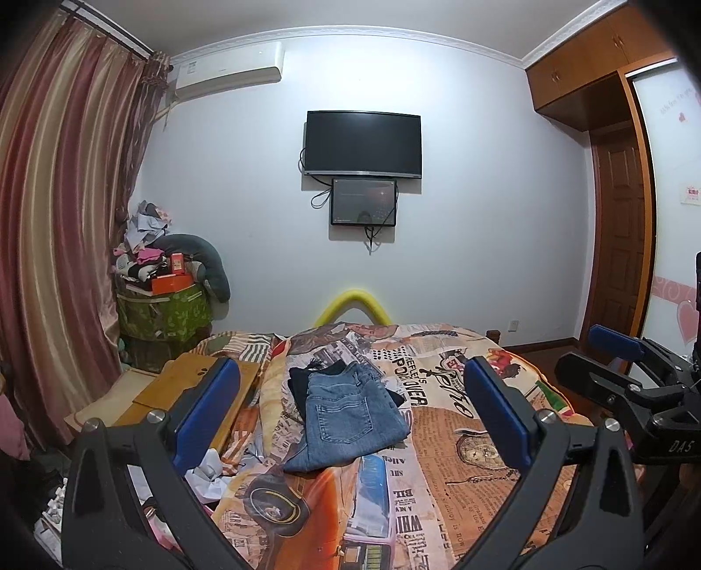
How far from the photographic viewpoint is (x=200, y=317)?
156.2cm

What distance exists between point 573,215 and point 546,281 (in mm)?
691

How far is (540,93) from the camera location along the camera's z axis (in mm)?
1380

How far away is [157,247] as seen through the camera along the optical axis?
1422 mm

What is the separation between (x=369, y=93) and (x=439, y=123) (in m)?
0.535

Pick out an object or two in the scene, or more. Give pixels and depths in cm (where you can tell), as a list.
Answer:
- curtains (53, 245)
- dark garment (300, 384): 69.8 cm
- TV (364, 144): 153.8 cm
- wooden door (622, 245)
- bed (443, 439): 48.3 cm

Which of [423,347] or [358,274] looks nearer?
[423,347]

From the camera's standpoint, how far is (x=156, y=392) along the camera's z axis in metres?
0.622

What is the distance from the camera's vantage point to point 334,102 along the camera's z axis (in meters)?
1.535

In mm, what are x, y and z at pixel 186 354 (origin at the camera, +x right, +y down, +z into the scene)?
(-645, 276, 886)

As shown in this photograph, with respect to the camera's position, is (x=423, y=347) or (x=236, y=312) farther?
(x=236, y=312)

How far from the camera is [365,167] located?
1.567 m

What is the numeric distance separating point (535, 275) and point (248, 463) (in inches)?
88.06

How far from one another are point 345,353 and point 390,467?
1.741 ft

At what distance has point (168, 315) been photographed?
1.300 metres

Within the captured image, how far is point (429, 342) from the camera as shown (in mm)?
937

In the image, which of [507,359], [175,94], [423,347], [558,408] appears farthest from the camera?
[175,94]

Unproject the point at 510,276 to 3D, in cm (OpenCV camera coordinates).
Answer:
(121.3, -5.7, 181.6)
